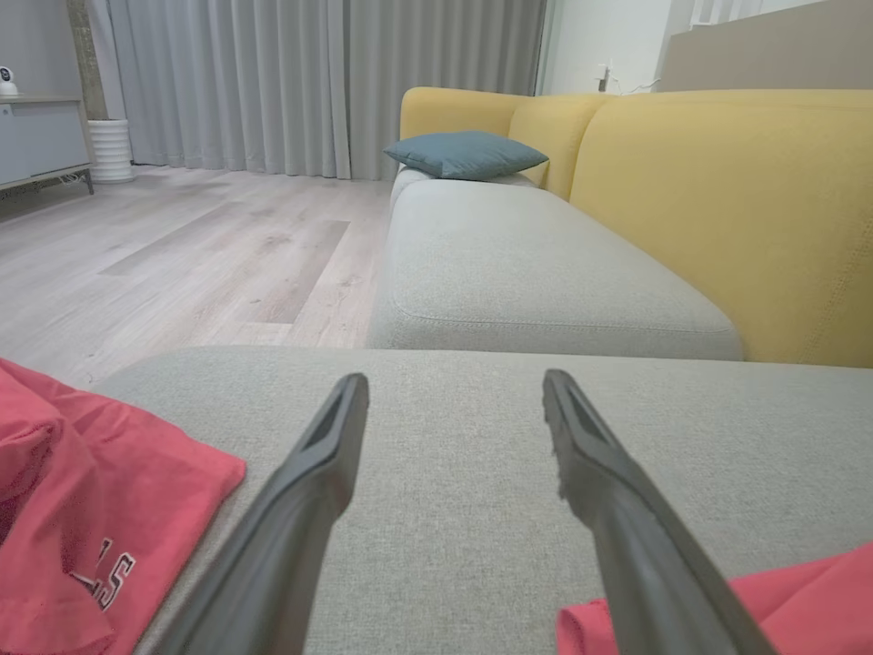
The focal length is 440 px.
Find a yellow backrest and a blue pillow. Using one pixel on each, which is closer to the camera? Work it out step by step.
Yellow backrest: at (830, 203), depth ≈ 57.8 cm
Blue pillow: at (455, 156), depth ≈ 158.5 cm
Comparison: 57.8 < 158.5
Closer: yellow backrest
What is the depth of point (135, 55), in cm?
307.1
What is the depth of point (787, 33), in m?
1.015
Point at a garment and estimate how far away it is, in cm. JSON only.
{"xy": [46, 492], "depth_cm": 17.0}
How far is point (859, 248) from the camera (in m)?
0.552
